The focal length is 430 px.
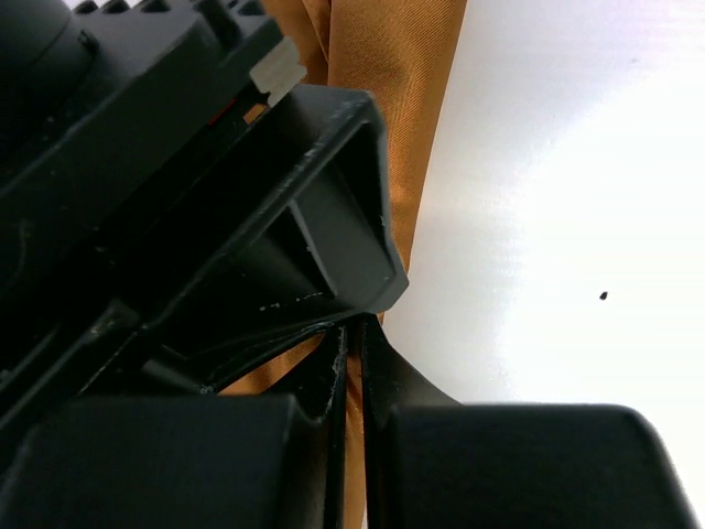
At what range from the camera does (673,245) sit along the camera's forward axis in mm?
137

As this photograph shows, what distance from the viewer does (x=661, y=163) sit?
0.135 m

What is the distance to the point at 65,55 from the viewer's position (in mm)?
55

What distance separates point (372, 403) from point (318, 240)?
0.037m

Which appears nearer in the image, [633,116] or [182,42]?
[182,42]

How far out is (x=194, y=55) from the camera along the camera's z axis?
5.4 centimetres

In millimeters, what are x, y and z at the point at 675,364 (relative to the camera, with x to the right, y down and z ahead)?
(104, 32, 140)

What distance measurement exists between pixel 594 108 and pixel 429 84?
2.13 inches

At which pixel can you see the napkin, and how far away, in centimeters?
[387, 77], 14.6 centimeters

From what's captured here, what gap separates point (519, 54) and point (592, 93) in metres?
0.027

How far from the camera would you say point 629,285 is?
0.464ft

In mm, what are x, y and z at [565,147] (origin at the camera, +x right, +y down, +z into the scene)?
(69, -40, 142)

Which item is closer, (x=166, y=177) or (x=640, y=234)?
(x=166, y=177)

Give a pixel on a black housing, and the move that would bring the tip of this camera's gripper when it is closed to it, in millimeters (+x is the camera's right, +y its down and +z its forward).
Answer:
[166,187], offset (-28, -31, -82)

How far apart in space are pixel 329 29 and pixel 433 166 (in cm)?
5.9

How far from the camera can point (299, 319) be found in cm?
10.4

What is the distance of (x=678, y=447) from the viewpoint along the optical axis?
0.469ft

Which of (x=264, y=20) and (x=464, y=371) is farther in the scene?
(x=464, y=371)

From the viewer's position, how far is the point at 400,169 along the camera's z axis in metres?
0.150
